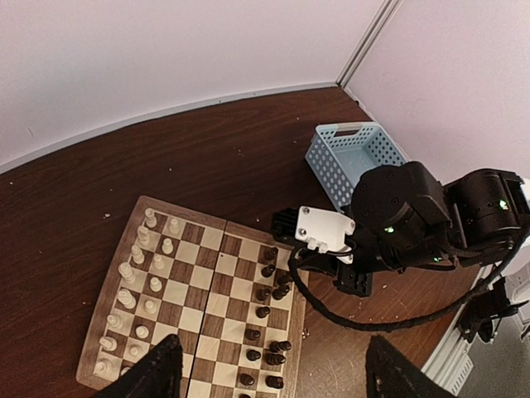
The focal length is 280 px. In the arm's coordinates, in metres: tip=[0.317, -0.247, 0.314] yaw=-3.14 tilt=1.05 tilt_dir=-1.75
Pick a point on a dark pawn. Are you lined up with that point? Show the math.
Dark pawn: pixel (275, 381)
Where the gripper would land, going straight down: (207, 364)
Gap right in the image ≈ 0.084 m
Gap up in the image ≈ -0.019 m
Image right, in the arm's axes = (cos(yaw), sin(yaw)) = (cos(-3.14), sin(-3.14)) = (-1.000, -0.002)
Image up, in the arm's axes = (-sin(yaw), cos(yaw)) = (0.002, -1.000)
Move = gap right * image right + gap up * image up = 0.084 * (-1.000, -0.002) + (-0.019) * (0.002, -1.000) = (-0.084, 0.019) m
Goal = tip + move = (0.317, -0.247) + (-0.084, 0.019) = (0.233, -0.228) m
Distance to move = sqrt((-0.084)^2 + 0.019^2) = 0.086 m
Lined up (within 0.02 m)? 0.086 >= 0.02, so no
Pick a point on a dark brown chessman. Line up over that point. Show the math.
Dark brown chessman: pixel (262, 293)
Where the gripper would land, going straight down: (207, 364)
Gap right in the image ≈ 0.065 m
Gap up in the image ≈ 0.102 m
Image right, in the arm's axes = (cos(yaw), sin(yaw)) = (cos(-3.14), sin(-3.14)) = (-1.000, -0.002)
Image up, in the arm's axes = (-sin(yaw), cos(yaw)) = (0.002, -1.000)
Move = gap right * image right + gap up * image up = 0.065 * (-1.000, -0.002) + 0.102 * (0.002, -1.000) = (-0.065, -0.102) m
Goal = tip + move = (0.317, -0.247) + (-0.065, -0.102) = (0.252, -0.349) m
Distance to move = sqrt((-0.065)^2 + (-0.102)^2) = 0.121 m
Lined up before the move (within 0.02 m)? 0.121 >= 0.02, so no
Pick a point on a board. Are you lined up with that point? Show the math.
Board: pixel (210, 277)
Where the gripper would land, going straight down: (207, 364)
Gap right in the image ≈ -0.007 m
Gap up in the image ≈ 0.119 m
Image right, in the arm's axes = (cos(yaw), sin(yaw)) = (cos(-3.14), sin(-3.14)) = (-1.000, -0.002)
Image up, in the arm's axes = (-sin(yaw), cos(yaw)) = (0.002, -1.000)
Move = gap right * image right + gap up * image up = -0.007 * (-1.000, -0.002) + 0.119 * (0.002, -1.000) = (0.007, -0.119) m
Goal = tip + move = (0.317, -0.247) + (0.007, -0.119) = (0.324, -0.366) m
Distance to move = sqrt(0.007^2 + (-0.119)^2) = 0.119 m
Lined up (within 0.02 m)? 0.119 >= 0.02, so no
